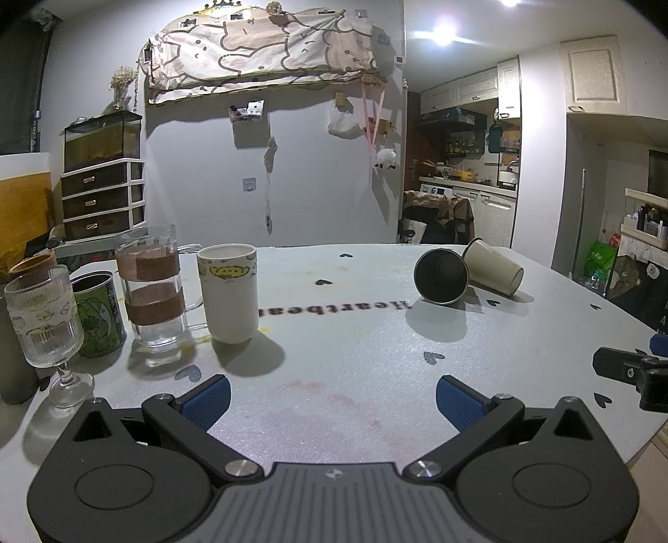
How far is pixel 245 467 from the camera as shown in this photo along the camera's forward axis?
62mm

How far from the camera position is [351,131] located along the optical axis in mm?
1178

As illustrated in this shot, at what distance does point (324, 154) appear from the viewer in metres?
1.208

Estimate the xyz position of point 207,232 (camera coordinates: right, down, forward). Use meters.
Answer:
(-0.543, -0.315, 1.246)

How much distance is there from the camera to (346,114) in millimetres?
1141

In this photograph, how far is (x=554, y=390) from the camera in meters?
0.260

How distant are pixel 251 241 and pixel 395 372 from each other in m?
1.138

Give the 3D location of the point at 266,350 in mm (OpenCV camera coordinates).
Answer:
(-73, 48, 332)

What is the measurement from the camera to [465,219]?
59.52 inches

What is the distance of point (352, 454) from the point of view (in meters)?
0.208

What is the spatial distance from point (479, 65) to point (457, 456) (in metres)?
2.888

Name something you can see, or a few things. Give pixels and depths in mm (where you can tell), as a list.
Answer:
- ribbed wine glass (48, 326)
- white mug (228, 293): 304 mm
- green can (98, 313): 280 mm

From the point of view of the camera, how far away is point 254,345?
0.341 m

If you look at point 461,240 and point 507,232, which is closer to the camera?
point 461,240

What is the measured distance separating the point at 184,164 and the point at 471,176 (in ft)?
8.713

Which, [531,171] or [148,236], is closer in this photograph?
[148,236]

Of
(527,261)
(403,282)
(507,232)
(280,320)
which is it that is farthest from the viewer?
(507,232)

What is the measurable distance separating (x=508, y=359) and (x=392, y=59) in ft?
4.495
